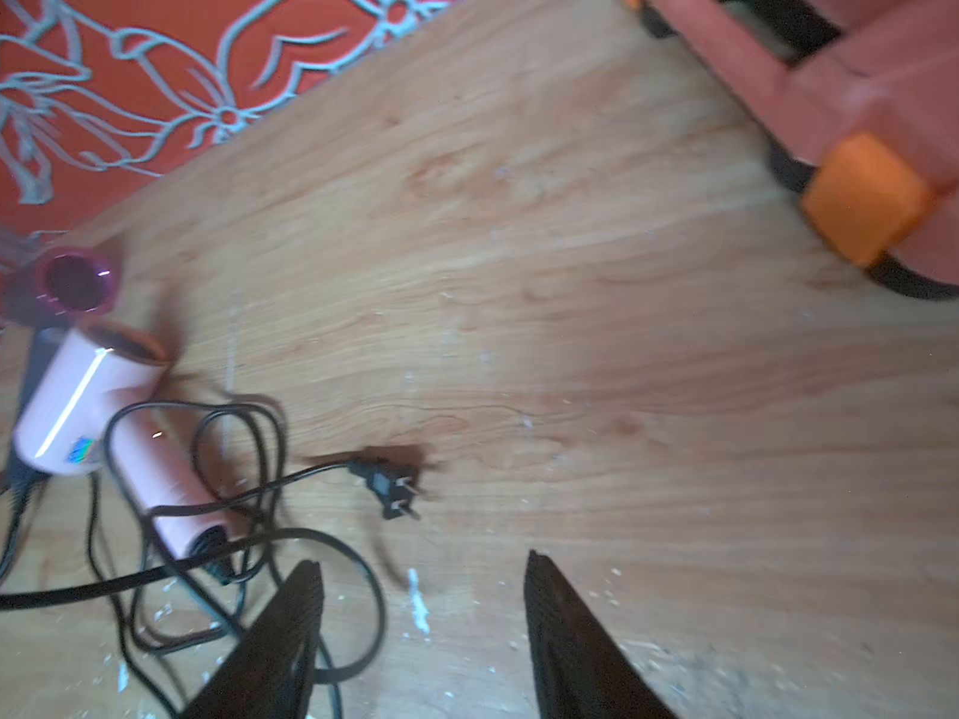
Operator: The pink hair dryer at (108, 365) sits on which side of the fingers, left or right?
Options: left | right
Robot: left
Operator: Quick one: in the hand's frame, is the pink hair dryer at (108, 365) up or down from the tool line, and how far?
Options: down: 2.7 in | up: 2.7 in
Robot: down: 2.7 in
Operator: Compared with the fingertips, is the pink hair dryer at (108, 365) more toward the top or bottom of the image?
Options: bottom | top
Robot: top
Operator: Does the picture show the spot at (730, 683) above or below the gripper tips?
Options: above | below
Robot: below
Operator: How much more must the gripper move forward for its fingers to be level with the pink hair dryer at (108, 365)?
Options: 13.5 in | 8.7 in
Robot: 8.7 in
